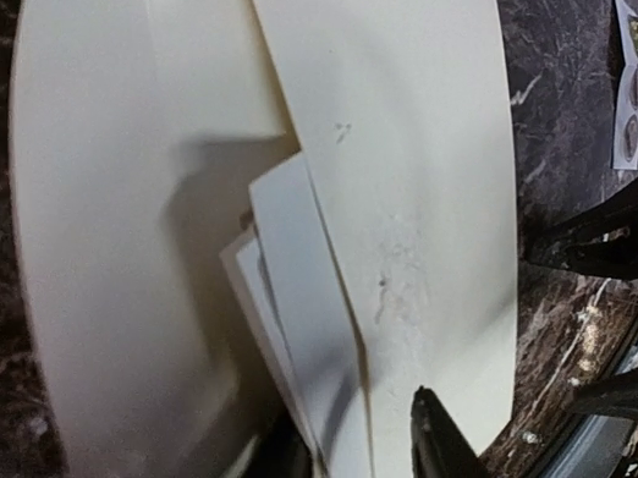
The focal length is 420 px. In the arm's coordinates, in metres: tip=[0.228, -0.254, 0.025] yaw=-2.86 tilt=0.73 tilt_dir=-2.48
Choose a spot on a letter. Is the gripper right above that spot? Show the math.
Letter: pixel (297, 296)
Going straight down, the gripper lands at: (344, 394)
Gap right in the image ~ -0.011 m
Gap up in the image ~ 0.031 m
Image right, in the arm's axes = (cos(yaw), sin(yaw)) = (cos(-2.86), sin(-2.86)) = (-0.961, -0.278)
Image up, in the arm's axes = (-sin(yaw), cos(yaw)) = (0.278, -0.961)
Move = gap right * image right + gap up * image up = -0.011 * (-0.961, -0.278) + 0.031 * (0.278, -0.961) = (0.019, -0.027) m
Goal = tip + move = (0.228, -0.254) + (0.019, -0.027) = (0.247, -0.281) m
Length of the move = sqrt(0.019**2 + (-0.027)**2) = 0.033 m
Lined up (within 0.02 m)? 0.033 >= 0.02, so no
